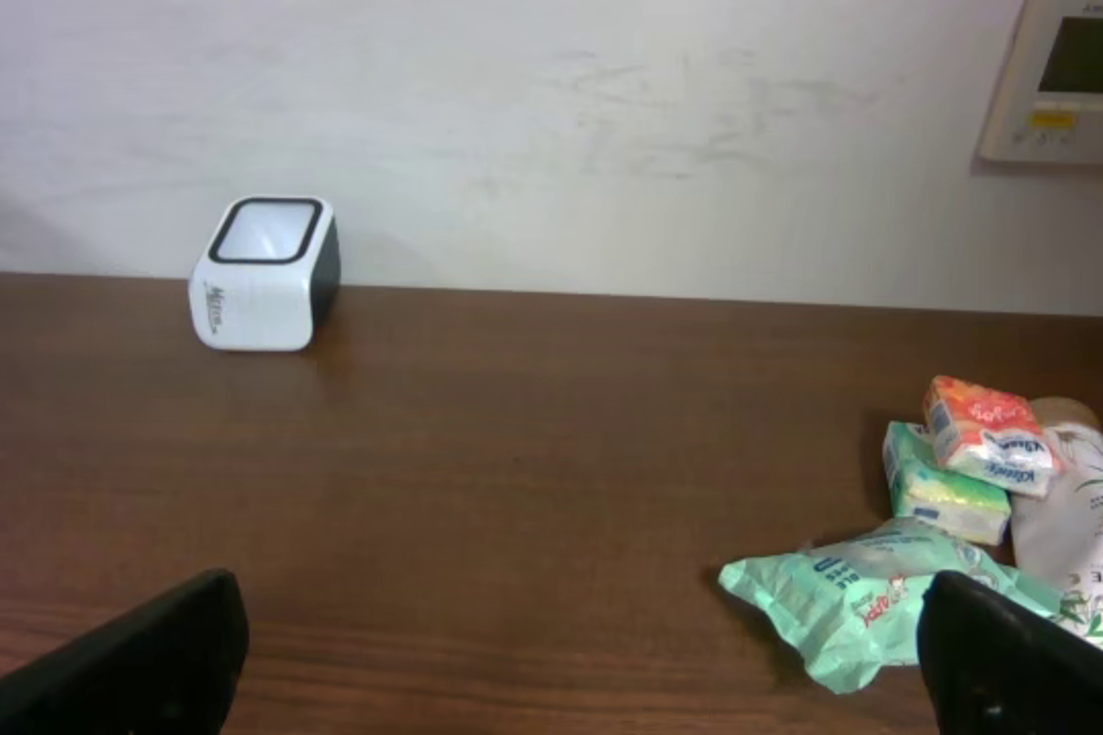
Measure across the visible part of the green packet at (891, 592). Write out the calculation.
Actual size ≈ 5.5 cm
Opposite edges: (875, 530), (911, 664)
Apparent size = √((911 - 875)² + (664 - 530)²) = 139 px
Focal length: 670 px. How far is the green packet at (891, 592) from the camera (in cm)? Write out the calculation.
Depth = focal length · actual size / apparent size = 670 · 5.5 / 139 = 26.5 cm
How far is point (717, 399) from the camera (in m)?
0.471
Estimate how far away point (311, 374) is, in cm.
48.1
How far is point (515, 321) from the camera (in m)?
0.571
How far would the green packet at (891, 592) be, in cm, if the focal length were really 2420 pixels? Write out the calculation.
Depth = focal length · actual size / apparent size = 2420 · 5.5 / 139 = 95.8 cm
